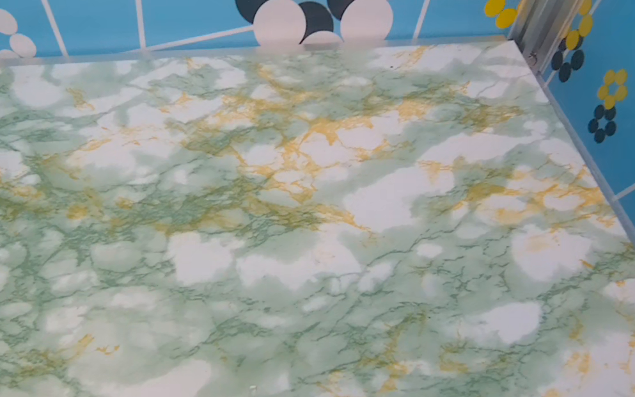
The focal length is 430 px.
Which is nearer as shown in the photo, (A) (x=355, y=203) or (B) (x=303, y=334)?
(B) (x=303, y=334)

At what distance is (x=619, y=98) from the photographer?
413mm

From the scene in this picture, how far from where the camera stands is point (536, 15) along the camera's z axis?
478mm

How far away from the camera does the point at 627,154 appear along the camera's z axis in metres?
0.403

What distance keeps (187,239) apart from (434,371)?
0.181 m

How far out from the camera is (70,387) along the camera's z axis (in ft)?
0.756

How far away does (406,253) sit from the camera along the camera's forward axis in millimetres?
305

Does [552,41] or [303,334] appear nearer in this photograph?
[303,334]

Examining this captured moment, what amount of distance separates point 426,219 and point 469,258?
0.039 m

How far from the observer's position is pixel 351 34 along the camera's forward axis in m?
0.485

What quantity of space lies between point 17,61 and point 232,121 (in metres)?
0.233

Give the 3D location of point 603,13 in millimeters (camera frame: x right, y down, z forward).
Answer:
(255, -154, 433)

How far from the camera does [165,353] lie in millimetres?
248

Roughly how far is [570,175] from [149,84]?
364 mm

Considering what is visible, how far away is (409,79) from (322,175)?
14.1cm

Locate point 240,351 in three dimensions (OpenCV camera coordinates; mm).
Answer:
(-47, 88, 253)

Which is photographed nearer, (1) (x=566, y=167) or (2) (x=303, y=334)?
(2) (x=303, y=334)

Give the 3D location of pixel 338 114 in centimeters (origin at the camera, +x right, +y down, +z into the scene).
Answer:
(1.7, -6.7, 38.8)

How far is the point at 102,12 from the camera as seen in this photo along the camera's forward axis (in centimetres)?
42.9

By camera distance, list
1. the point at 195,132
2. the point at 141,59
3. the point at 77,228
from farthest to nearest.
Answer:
the point at 141,59
the point at 195,132
the point at 77,228

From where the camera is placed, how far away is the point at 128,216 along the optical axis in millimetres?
308

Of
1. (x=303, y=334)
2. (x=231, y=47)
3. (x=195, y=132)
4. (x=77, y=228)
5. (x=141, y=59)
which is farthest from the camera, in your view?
(x=231, y=47)

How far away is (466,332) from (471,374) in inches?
0.99
